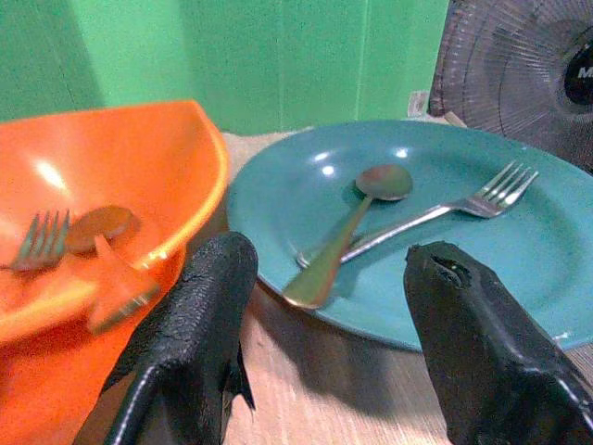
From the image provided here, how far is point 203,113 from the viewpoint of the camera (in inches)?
9.04

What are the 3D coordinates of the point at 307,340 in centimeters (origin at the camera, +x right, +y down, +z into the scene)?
(0.3, 5.7, 18.1)

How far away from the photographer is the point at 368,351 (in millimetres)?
176

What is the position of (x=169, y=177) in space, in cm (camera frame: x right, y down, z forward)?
(-8.2, -2.8, 23.4)

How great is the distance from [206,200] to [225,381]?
0.106 metres

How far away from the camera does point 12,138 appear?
23.8 centimetres

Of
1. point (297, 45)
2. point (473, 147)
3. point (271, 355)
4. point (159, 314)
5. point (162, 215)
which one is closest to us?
point (159, 314)

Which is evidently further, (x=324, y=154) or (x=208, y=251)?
(x=324, y=154)

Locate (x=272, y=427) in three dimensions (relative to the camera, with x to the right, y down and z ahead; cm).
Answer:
(-1.1, 8.2, 15.0)

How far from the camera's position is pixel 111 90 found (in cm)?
33.1

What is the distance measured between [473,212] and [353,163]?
0.095 meters

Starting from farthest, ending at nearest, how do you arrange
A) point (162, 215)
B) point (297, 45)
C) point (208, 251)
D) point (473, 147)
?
point (297, 45) → point (473, 147) → point (162, 215) → point (208, 251)

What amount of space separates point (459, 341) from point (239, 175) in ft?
0.661

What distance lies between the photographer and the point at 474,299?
7.1cm

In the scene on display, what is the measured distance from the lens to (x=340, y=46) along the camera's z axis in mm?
353

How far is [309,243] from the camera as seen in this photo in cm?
22.1

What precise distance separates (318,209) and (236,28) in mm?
188

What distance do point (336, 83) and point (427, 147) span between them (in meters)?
0.125

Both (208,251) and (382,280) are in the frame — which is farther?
(382,280)

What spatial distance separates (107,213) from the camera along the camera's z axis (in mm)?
234

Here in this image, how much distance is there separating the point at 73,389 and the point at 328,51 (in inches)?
12.86

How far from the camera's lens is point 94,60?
0.315 meters

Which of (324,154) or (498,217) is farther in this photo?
(324,154)
